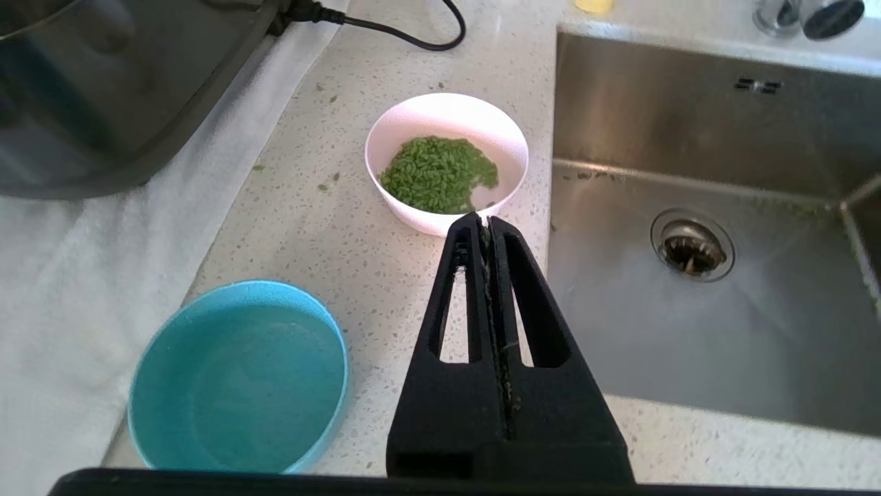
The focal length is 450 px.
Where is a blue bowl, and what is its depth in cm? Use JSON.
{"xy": [239, 384], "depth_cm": 26.6}
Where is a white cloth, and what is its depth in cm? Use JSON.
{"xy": [102, 255], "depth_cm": 29.8}
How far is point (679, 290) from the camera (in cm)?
46.5
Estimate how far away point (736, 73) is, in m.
0.429
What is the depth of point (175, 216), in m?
0.316
